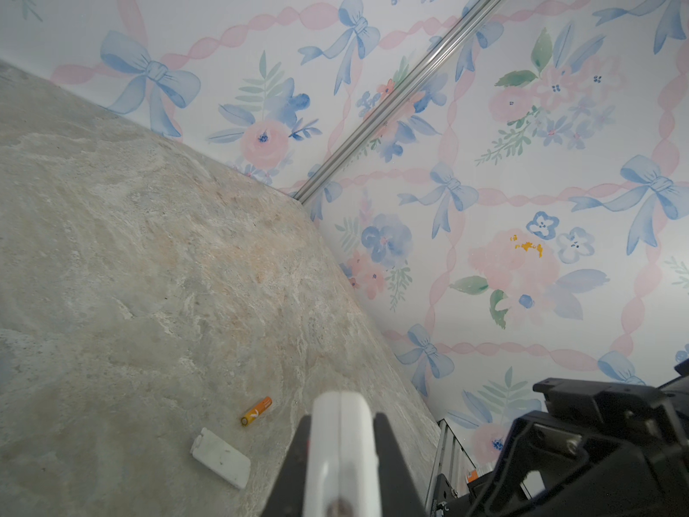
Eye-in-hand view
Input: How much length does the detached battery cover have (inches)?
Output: 2.4
